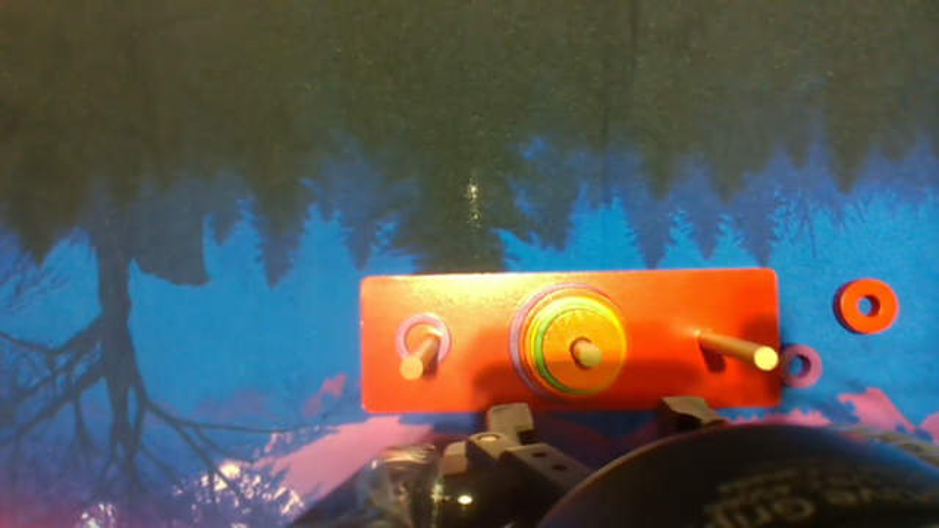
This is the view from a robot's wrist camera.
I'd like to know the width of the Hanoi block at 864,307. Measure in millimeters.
28mm
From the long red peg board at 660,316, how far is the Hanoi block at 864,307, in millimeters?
93mm
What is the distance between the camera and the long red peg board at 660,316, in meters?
0.287m
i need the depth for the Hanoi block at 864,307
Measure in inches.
11.6in
